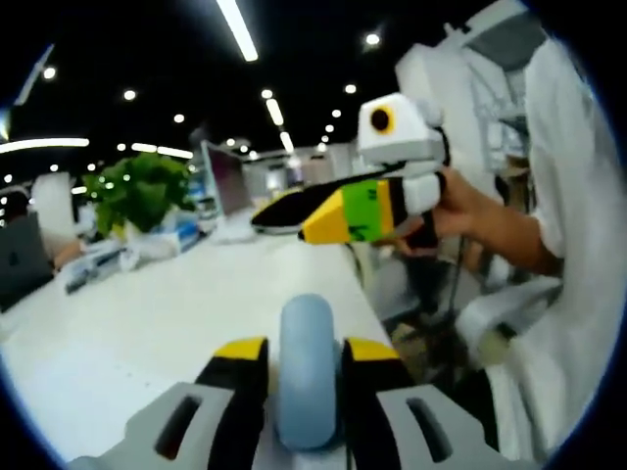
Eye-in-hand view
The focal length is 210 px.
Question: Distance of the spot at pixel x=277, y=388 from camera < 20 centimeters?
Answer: yep

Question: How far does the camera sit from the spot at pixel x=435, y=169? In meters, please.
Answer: 0.141 meters

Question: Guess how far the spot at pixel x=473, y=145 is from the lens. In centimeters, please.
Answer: 130.1 centimeters

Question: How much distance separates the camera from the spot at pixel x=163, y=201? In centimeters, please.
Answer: 36.5 centimeters

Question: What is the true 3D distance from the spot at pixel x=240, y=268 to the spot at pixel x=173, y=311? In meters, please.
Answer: 0.125 meters

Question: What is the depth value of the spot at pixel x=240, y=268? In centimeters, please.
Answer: 29.0 centimeters

